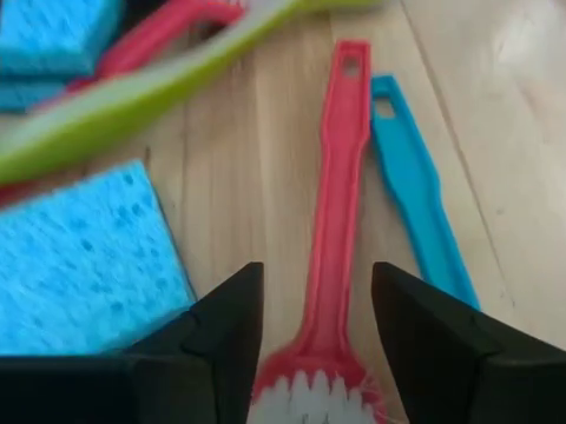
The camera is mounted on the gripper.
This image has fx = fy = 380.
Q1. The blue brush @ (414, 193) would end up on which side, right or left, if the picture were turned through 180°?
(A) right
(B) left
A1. B

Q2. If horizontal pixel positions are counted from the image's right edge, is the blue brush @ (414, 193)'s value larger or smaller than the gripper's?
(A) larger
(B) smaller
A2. B

